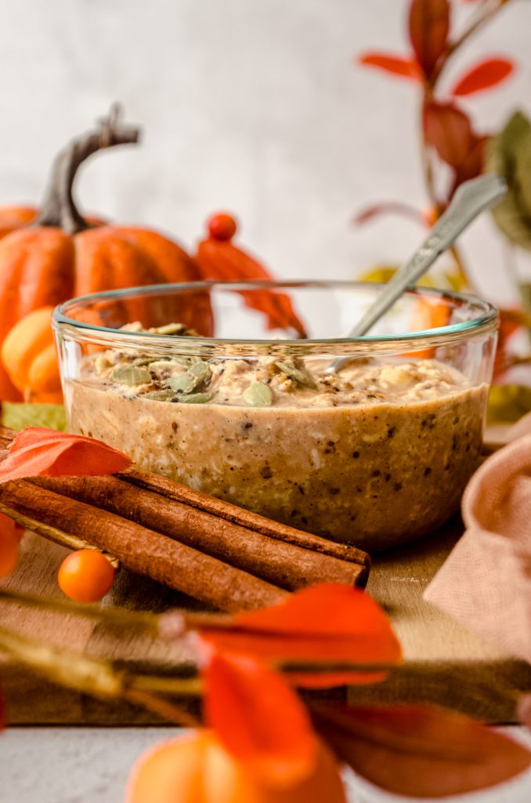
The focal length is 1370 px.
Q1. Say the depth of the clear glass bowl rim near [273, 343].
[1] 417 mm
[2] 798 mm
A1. 1

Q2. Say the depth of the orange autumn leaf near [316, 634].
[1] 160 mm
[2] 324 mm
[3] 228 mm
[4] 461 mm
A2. 2

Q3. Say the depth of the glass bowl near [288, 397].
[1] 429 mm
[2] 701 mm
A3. 1

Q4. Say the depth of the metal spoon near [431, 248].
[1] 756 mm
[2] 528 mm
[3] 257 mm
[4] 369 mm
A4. 2

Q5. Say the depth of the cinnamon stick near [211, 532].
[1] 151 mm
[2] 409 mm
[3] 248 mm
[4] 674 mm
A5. 2

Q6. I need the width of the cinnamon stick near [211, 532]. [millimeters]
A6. 16 mm

